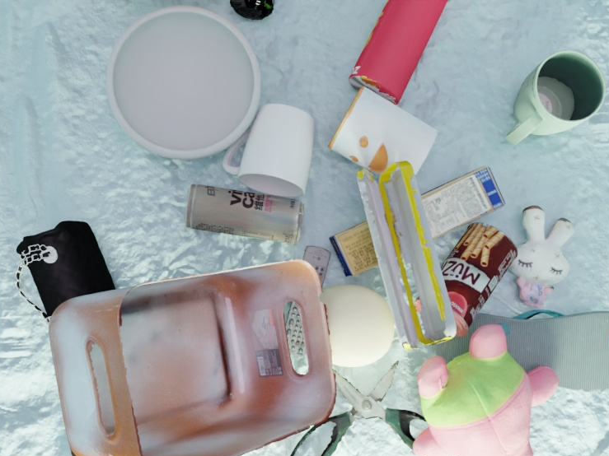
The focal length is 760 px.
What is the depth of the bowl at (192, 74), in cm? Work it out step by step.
Opposite edges: (107, 83), (260, 83)
True span ≈ 18.0 cm
Span in pixels = 260 − 107 = 153 px
Depth = focal length × true span / span in pixels = 760 × 18.0 / 153 = 89.4 cm
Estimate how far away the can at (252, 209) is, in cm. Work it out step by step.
Opposite edges: (187, 205), (302, 221)
True span ≈ 13.8 cm
Span in pixels = √((302 − 187)² + (221 − 205)²) = 116 px
Depth = focal length × true span / span in pixels = 760 × 13.8 / 116 = 90.4 cm
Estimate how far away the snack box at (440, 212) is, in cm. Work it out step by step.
Opposite edges: (338, 259), (498, 185)
True span ≈ 21.2 cm
Span in pixels = √((498 − 338)² + (259 − 185)²) = 176 px
Depth = focal length × true span / span in pixels = 760 × 21.2 / 176 = 91.5 cm
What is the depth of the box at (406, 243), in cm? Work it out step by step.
Opposite edges: (384, 169), (432, 344)
True span ≈ 20.2 cm
Span in pixels = √((432 − 384)² + (344 − 169)²) = 181 px
Depth = focal length × true span / span in pixels = 760 × 20.2 / 181 = 84.8 cm
